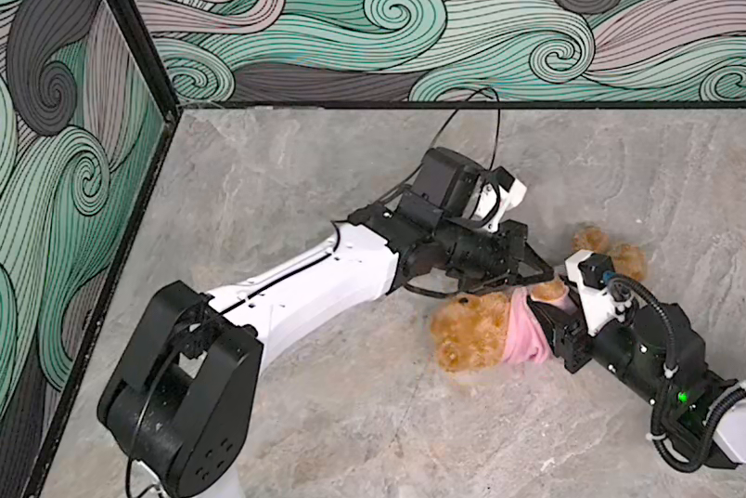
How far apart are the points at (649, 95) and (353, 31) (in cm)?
55.6
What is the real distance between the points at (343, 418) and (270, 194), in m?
0.40
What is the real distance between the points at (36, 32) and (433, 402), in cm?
71.9
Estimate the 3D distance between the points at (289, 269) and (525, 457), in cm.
46.2
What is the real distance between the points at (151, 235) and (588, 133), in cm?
74.2
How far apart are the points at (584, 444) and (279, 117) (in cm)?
75.2
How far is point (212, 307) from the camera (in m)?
0.49
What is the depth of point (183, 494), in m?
0.47
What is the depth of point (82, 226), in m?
1.00
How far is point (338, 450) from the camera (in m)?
0.85
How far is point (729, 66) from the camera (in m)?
1.22
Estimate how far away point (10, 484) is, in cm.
84.1
